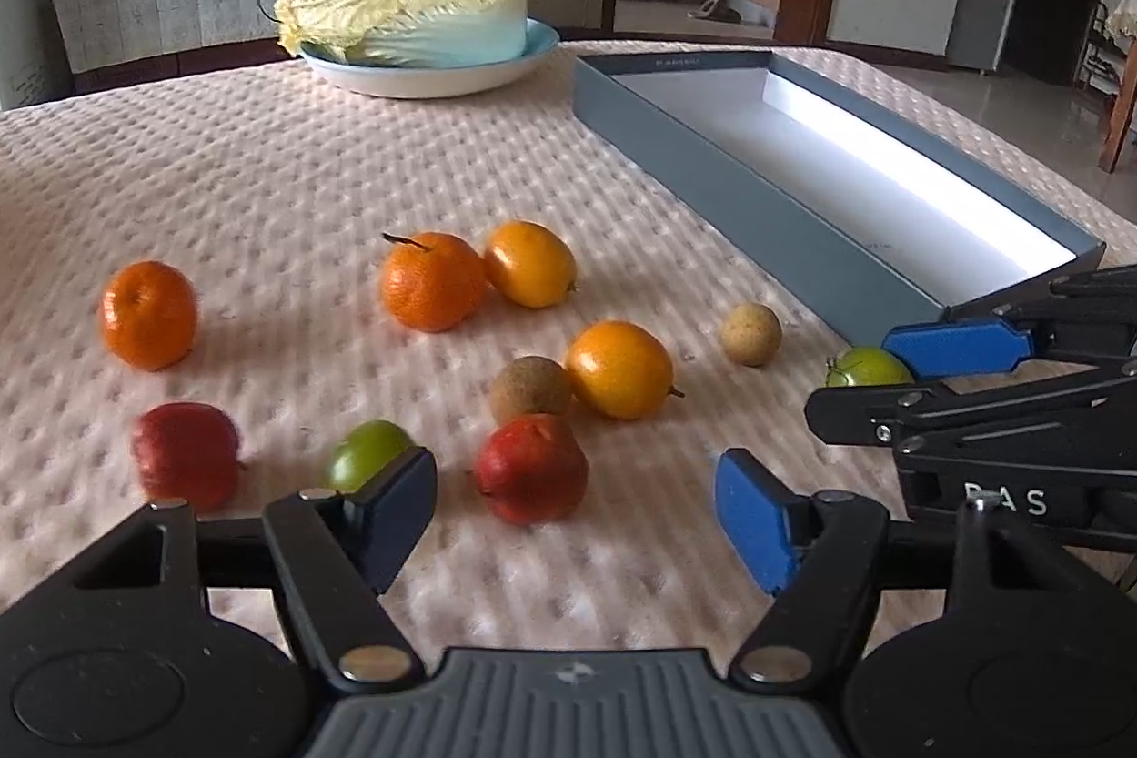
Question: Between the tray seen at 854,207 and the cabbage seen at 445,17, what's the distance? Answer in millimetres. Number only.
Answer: 308

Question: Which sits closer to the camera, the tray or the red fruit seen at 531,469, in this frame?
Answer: red fruit

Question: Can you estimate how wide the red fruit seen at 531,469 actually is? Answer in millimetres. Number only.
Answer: 29

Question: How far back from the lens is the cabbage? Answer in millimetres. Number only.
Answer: 454

